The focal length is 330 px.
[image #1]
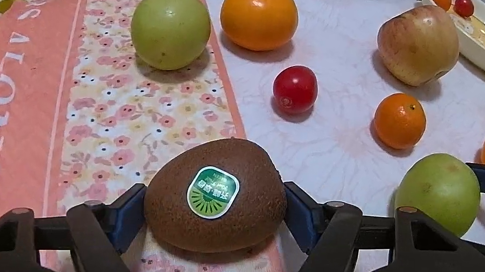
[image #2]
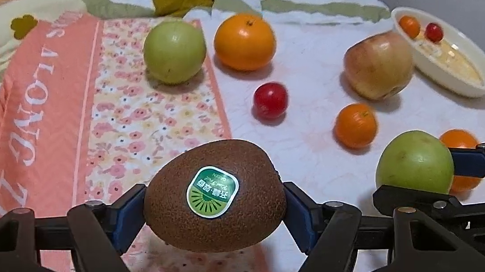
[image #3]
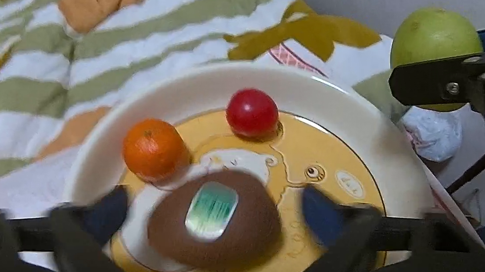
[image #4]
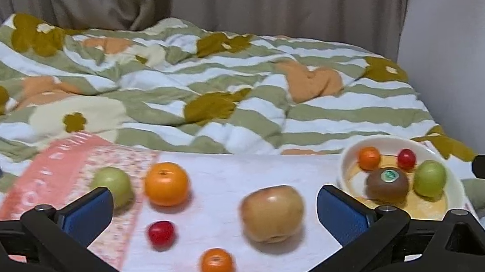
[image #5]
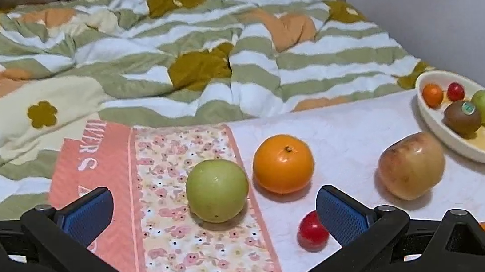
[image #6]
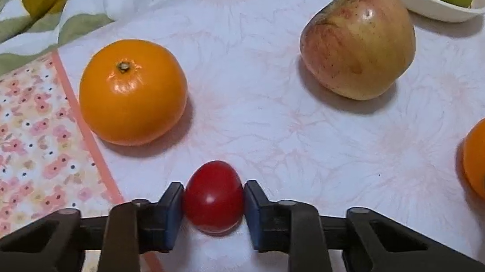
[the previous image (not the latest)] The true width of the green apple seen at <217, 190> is 5cm.
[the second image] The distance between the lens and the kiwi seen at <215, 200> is 12cm.
